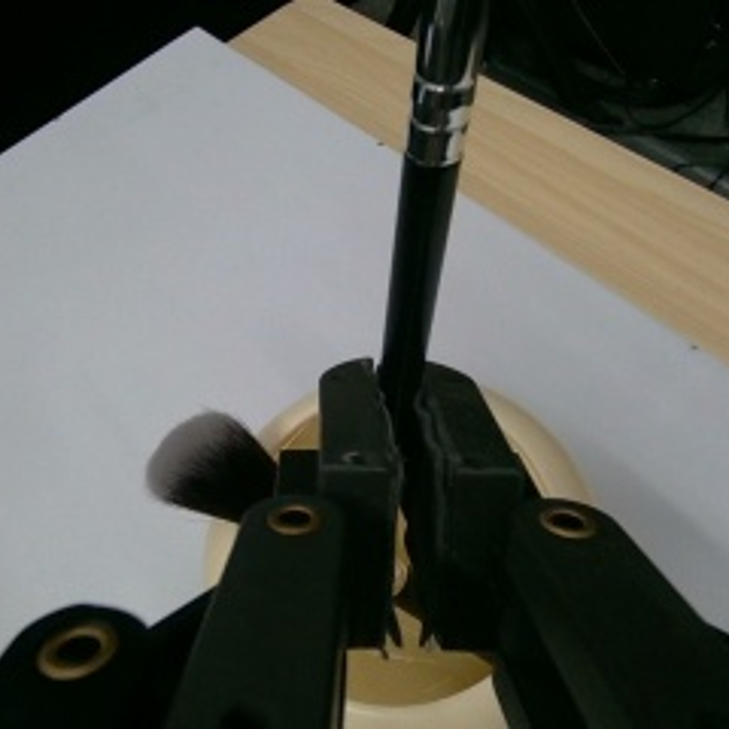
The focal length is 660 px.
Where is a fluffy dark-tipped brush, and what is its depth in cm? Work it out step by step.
Position in the image: (211, 469)
Endpoints: (178, 506), (251, 433)
Span in the image = sqrt((251 - 178)**2 + (506 - 433)**2) = 103 px
Actual span ~ 2.3 cm
Depth = focal length * actual span / span in the image = 660 * 2.3 / 103 = 14.7 cm
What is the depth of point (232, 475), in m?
0.154
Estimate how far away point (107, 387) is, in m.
0.328
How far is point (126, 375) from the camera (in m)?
0.330
